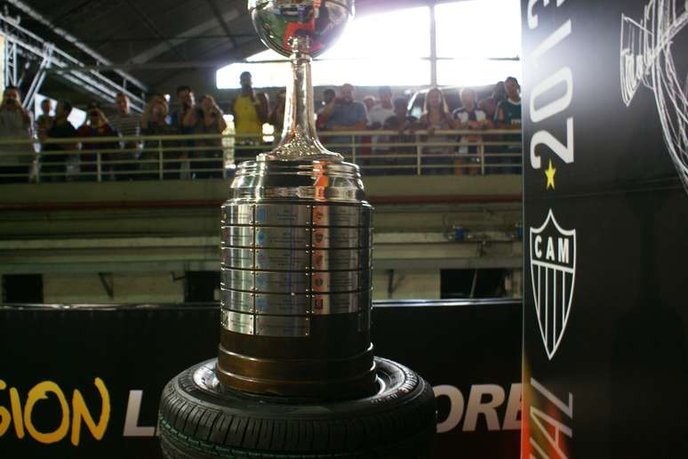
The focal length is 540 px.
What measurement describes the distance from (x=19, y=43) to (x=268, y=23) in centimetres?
1061

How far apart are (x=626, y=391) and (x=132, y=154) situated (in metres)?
7.03

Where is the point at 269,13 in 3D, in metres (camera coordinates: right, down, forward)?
(-0.15, -0.43, 1.09)

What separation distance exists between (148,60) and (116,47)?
114cm

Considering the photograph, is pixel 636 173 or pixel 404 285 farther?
pixel 404 285

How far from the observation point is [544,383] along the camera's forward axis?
5.15ft

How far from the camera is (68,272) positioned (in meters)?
5.88

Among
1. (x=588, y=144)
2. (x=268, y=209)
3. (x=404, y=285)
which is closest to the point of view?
(x=268, y=209)

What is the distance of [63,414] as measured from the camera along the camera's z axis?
229 centimetres

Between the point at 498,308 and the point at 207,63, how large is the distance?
11.9 meters

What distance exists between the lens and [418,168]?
6438 mm

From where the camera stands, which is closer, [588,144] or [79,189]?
[588,144]

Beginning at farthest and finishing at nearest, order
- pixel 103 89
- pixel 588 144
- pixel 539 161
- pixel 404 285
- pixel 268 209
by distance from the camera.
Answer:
pixel 103 89 → pixel 404 285 → pixel 539 161 → pixel 588 144 → pixel 268 209

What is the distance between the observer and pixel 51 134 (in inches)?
258

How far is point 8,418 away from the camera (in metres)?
2.28

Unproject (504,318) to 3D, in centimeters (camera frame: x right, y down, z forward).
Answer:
(70, 39, 237)

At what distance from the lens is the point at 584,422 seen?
1.34 meters

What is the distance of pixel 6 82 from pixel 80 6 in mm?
1934

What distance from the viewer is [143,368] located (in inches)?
90.7

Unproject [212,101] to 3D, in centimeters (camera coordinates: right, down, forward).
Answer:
(-159, -154, 654)

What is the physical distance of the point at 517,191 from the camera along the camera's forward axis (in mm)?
6289

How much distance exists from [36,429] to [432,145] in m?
4.86

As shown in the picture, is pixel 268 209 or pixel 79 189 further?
pixel 79 189
